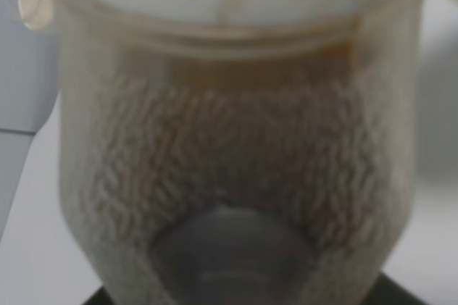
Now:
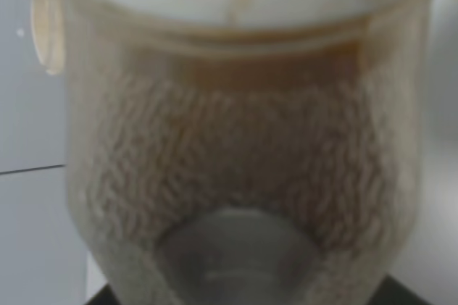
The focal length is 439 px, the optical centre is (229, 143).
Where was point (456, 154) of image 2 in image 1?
[434, 165]
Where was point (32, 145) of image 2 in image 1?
out of view
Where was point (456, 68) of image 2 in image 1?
[449, 90]
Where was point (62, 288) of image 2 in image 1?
out of view
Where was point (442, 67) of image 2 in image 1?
[436, 87]
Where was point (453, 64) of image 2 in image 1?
[447, 86]
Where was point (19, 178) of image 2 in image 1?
out of view
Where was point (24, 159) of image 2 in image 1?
out of view
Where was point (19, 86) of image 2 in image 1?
out of view
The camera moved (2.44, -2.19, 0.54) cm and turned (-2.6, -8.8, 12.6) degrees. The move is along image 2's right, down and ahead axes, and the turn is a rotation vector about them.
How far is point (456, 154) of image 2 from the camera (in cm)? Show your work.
Match in image 1: (434, 165)
Lens distortion: small
With the camera's turn undone = (434, 165) rotated by (2.6, 8.8, -12.6) degrees = (521, 89)
Disparity in x = 521 - 456 = 65 px
Pixels from centre = 521 - 229 = 292 px
Depth = (focal length · move right - pixels from centre · move ahead) / disparity = (439 · 2.44 - 292 · 0.54) / 65 = (1071.16 - 157.68) / 65 = 913.48 / 65 = 14.1 cm
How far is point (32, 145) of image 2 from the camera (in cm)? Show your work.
Match in image 1: out of view, so can't triangulate
Estimated depth ≈ 48.0 cm
